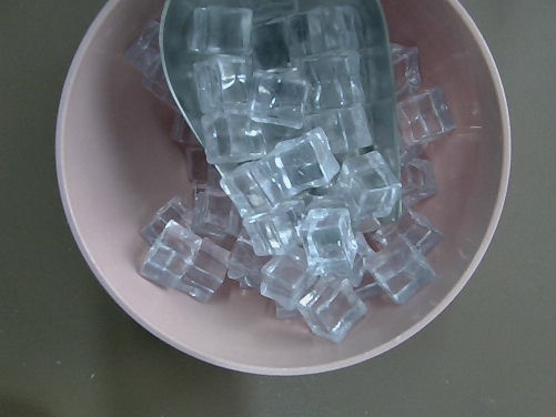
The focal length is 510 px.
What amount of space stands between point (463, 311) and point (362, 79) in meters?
0.17

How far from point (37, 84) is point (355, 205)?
0.731 feet

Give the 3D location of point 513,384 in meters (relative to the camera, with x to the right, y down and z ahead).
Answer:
(0.150, 0.112, 0.327)

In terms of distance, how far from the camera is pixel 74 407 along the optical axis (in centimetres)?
34.1

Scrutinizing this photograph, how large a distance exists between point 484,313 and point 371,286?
0.360 ft

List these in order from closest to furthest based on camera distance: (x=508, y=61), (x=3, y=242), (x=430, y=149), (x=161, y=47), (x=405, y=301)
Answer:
1. (x=161, y=47)
2. (x=405, y=301)
3. (x=430, y=149)
4. (x=508, y=61)
5. (x=3, y=242)

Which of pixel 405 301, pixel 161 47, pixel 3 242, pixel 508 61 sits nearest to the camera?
pixel 161 47

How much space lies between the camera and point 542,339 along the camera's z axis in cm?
32.4

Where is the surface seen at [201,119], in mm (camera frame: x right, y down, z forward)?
(-35, -41, 237)

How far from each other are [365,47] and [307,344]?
14.4cm

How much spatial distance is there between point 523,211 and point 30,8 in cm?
33.4

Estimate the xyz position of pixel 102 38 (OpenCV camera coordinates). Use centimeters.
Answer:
(-7.9, -7.7, 23.0)

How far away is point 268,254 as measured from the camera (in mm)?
250

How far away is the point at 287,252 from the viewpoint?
0.25 meters

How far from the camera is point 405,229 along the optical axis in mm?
256

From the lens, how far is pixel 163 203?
0.975 feet

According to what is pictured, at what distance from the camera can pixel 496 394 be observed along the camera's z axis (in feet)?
1.08

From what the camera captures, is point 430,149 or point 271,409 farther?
point 271,409

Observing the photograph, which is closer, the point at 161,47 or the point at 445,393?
the point at 161,47

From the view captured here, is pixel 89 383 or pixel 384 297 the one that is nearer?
pixel 384 297

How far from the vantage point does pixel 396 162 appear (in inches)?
9.30

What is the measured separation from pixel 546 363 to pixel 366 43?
0.24m

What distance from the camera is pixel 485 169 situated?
240 mm
